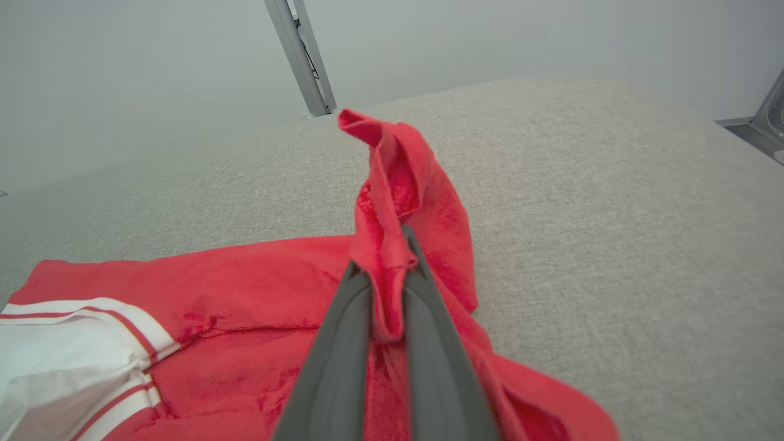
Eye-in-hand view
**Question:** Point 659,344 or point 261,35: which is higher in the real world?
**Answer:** point 261,35

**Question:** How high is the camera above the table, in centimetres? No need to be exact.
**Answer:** 15 centimetres

